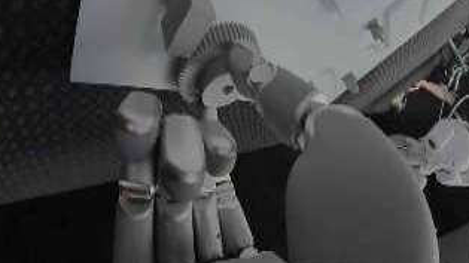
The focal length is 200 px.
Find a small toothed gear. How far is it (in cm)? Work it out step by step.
Pixel: (218, 42)
Edge pixels: (178, 83), (249, 30)
Span in the image = sqrt((249 - 178)**2 + (83 - 30)**2) = 89 px
Real span ~ 5.1 cm
Depth = focal length * real span / span in the image = 200 * 5.1 / 89 = 11.5 cm
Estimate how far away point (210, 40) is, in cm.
10.7
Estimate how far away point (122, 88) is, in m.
0.115
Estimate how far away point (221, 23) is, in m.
0.109
